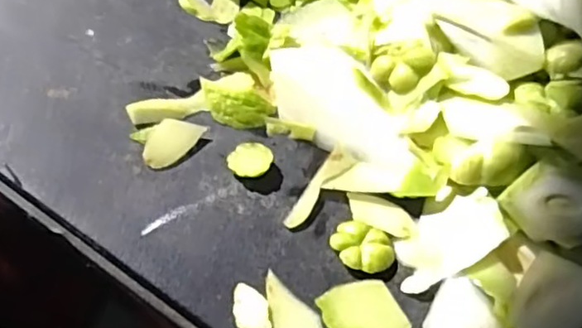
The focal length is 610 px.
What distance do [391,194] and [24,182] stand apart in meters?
0.233

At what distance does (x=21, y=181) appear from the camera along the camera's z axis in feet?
1.208

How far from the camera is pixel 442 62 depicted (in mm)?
429

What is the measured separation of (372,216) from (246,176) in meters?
0.085

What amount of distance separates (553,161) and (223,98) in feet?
0.726

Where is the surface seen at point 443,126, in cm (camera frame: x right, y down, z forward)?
(10.4, -2.6, 42.5)

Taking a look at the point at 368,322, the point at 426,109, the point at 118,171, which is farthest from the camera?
the point at 426,109

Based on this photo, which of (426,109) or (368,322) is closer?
(368,322)

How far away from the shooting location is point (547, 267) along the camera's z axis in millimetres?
382

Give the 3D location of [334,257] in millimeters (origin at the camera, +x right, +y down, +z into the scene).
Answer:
(26, 57, 377)

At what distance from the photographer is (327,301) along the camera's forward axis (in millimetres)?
356

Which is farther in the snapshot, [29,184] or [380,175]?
[380,175]

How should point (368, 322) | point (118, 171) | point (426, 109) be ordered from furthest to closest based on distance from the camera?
point (426, 109)
point (118, 171)
point (368, 322)

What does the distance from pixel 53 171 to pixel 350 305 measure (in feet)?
0.655

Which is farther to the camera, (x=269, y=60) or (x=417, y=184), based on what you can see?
(x=269, y=60)

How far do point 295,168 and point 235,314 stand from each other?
0.113 m

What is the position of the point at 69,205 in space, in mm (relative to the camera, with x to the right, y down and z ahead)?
(-135, 25, 365)

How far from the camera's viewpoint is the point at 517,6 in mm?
447

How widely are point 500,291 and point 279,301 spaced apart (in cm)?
13.1

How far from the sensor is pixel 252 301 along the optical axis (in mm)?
345

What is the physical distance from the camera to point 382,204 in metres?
0.405

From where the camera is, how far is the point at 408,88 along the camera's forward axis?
434mm

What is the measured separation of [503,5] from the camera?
0.449 meters
